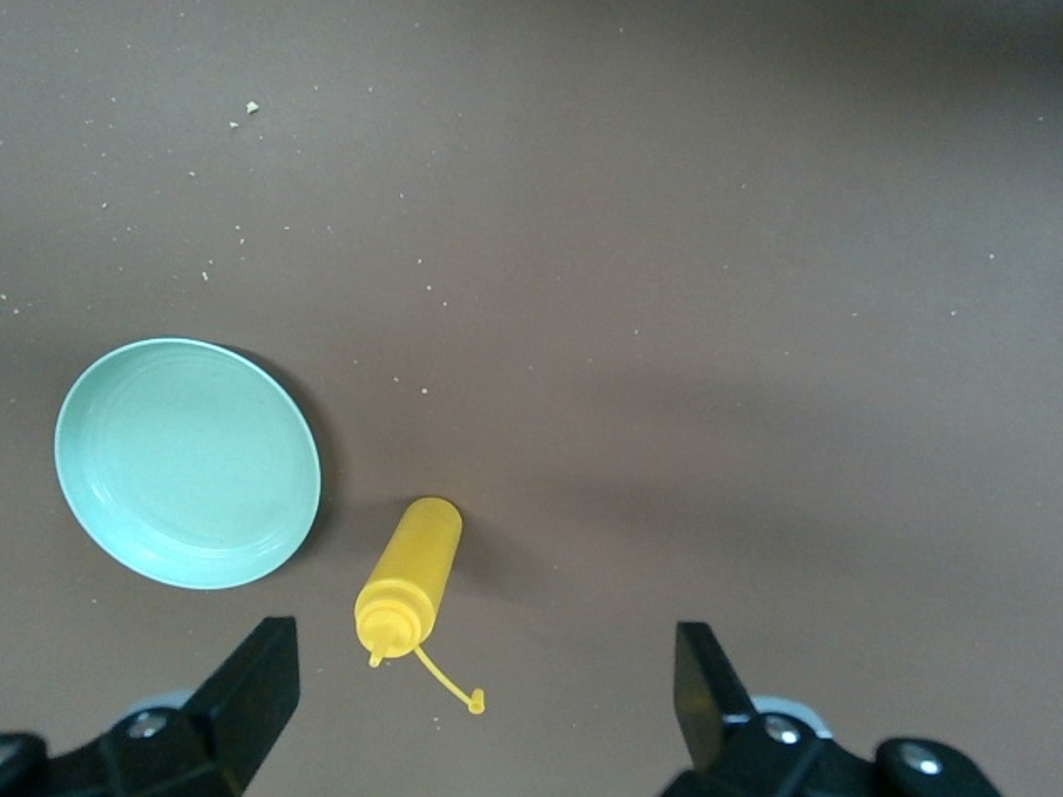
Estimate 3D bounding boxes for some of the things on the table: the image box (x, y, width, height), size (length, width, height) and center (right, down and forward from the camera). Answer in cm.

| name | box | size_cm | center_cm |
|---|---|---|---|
| yellow squeeze bottle | [354, 498, 131, 216] | [8.8, 3.5, 16.1] | [-5.7, 11.7, 42.8] |
| turquoise plate | [55, 339, 266, 250] | [19.3, 18.7, 2.2] | [-26.0, 5.1, 49.0] |

